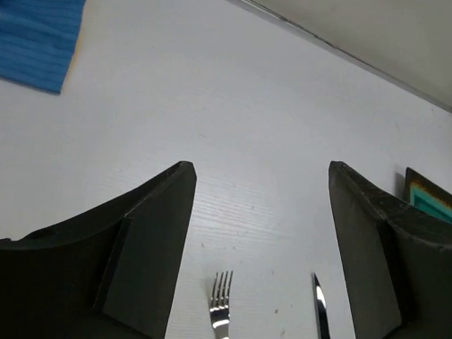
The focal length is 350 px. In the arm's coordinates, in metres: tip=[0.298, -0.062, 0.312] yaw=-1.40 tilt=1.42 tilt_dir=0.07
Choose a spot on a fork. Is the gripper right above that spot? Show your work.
Fork: at (222, 284)
Going straight down, the gripper lands at: (116, 260)
Error right in the picture ~ 0.125 m
Error up in the picture ~ -0.018 m
Picture right, in the arm's axes = (cos(yaw), sin(yaw)) = (cos(-1.40), sin(-1.40)) = (0.170, -0.985)
Picture up, in the arm's axes = (-sin(yaw), cos(yaw)) = (0.985, 0.170)
Move = error right * picture right + error up * picture up = 0.125 * (0.170, -0.985) + (-0.018) * (0.985, 0.170) = (0.004, -0.126) m
New position = tip + move = (0.298, -0.062) + (0.004, -0.126) = (0.302, -0.188) m
Distance to move = sqrt(0.004**2 + (-0.126)**2) = 0.126 m
Lined up (within 0.02 m)? 0.126 >= 0.02, so no
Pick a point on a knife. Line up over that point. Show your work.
Knife: at (318, 292)
Going straight down, the gripper lands at: (116, 260)
Error right in the picture ~ 0.274 m
Error up in the picture ~ -0.021 m
Picture right, in the arm's axes = (cos(yaw), sin(yaw)) = (cos(-1.40), sin(-1.40)) = (0.170, -0.985)
Picture up, in the arm's axes = (-sin(yaw), cos(yaw)) = (0.985, 0.170)
Move = error right * picture right + error up * picture up = 0.274 * (0.170, -0.985) + (-0.021) * (0.985, 0.170) = (0.026, -0.273) m
New position = tip + move = (0.298, -0.062) + (0.026, -0.273) = (0.324, -0.335) m
Distance to move = sqrt(0.026**2 + (-0.273)**2) = 0.274 m
Lined up already (within 0.02 m)? 0.274 >= 0.02, so no
